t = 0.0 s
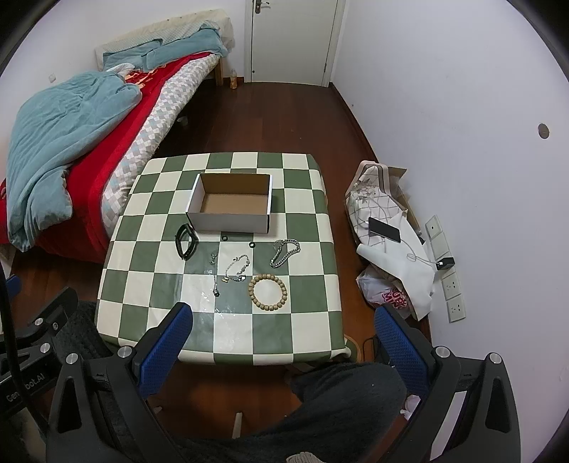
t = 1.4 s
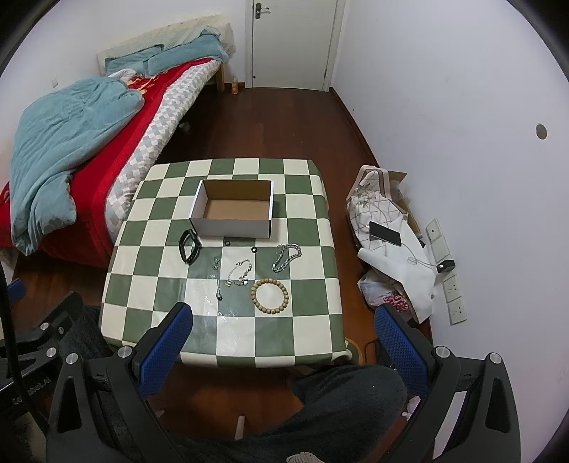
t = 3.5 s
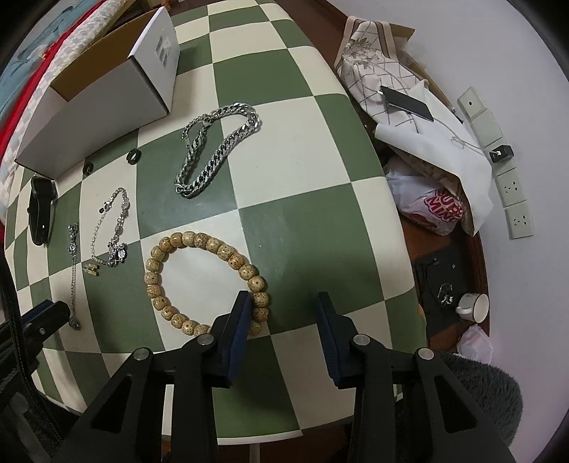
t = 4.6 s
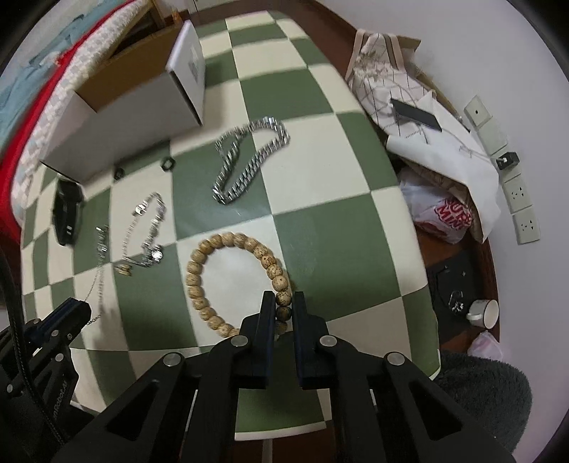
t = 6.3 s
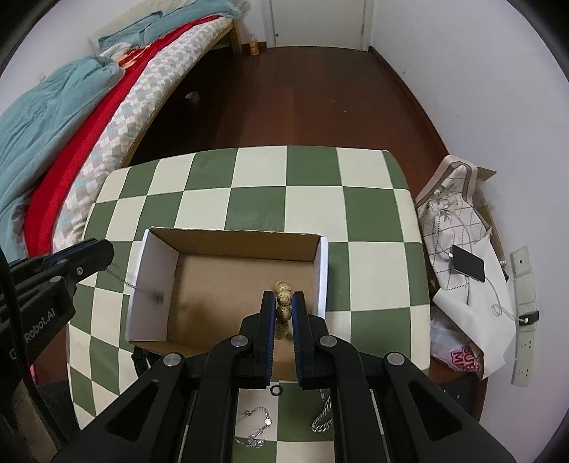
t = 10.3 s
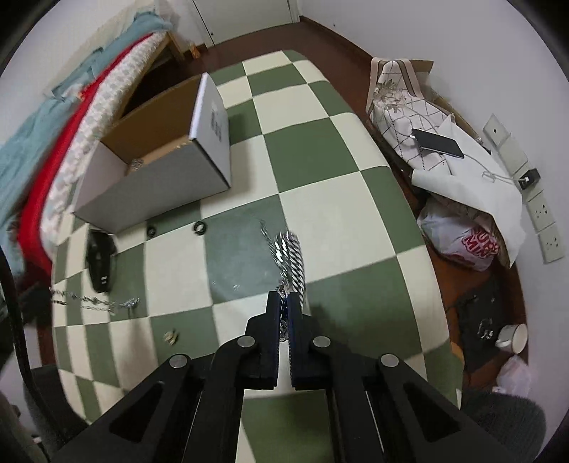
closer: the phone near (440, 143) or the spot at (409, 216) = spot at (409, 216)
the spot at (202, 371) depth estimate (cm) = 6
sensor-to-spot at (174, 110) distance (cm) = 21
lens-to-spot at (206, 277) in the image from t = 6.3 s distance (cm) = 25
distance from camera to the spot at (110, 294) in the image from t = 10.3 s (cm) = 20
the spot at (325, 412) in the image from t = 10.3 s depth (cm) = 13
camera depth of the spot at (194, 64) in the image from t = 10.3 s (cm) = 131
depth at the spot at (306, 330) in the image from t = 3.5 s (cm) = 13
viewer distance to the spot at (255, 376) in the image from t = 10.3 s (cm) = 6
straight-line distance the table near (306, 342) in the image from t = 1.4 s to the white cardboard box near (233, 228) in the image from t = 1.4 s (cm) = 29
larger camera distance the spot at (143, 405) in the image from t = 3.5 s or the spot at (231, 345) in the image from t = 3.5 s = spot at (231, 345) in the image from t = 3.5 s
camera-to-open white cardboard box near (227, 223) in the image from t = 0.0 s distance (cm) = 47
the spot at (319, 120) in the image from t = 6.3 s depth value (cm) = 97
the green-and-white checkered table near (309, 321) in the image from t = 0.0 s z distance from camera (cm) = 42
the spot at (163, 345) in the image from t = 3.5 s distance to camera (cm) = 12
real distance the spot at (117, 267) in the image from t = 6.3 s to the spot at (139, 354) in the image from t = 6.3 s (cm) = 14
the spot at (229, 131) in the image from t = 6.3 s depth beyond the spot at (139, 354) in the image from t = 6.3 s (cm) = 78
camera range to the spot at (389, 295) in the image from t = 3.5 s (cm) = 13
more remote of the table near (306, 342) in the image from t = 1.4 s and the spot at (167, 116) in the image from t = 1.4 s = spot at (167, 116) in the image from t = 1.4 s
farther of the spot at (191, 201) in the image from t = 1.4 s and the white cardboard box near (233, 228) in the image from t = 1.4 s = spot at (191, 201) in the image from t = 1.4 s
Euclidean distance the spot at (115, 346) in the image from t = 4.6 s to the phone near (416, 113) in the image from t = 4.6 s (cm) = 75
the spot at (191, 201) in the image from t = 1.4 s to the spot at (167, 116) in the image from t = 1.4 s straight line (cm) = 63
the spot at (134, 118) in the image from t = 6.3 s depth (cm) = 44
